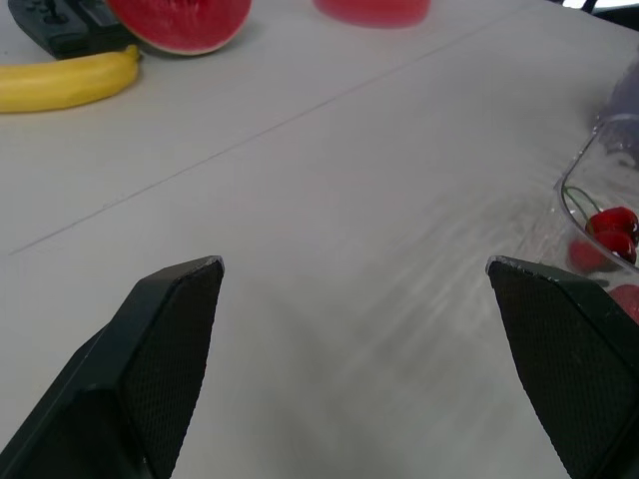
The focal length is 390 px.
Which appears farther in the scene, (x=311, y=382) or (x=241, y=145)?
(x=241, y=145)

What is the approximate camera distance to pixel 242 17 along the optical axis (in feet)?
1.325

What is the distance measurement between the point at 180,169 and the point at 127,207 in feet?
0.160

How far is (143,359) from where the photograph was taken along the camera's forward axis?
0.060 meters

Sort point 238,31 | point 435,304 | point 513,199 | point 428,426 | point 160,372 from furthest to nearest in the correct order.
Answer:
1. point 238,31
2. point 513,199
3. point 435,304
4. point 428,426
5. point 160,372

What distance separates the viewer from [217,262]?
0.311 ft

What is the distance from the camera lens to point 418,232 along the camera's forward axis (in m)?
0.270

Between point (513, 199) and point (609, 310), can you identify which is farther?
point (513, 199)

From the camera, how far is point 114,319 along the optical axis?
0.065m

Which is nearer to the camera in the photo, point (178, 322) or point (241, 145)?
point (178, 322)

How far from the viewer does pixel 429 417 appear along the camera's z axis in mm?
187

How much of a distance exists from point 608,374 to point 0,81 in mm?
404

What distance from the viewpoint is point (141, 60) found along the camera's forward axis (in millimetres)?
386

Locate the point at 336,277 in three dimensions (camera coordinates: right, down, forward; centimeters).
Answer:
(1.0, 2.3, 23.6)

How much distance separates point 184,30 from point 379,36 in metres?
0.236

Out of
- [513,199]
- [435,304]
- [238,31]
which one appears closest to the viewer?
[435,304]

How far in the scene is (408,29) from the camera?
1.666ft

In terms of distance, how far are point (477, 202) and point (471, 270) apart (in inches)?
2.70

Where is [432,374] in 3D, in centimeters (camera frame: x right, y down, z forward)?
(5.9, 7.1, 20.4)

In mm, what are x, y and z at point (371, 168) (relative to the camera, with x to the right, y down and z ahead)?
(40, -56, 309)

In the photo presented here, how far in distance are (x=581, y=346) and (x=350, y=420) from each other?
5.33 inches

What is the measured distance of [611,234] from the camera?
25.0 centimetres
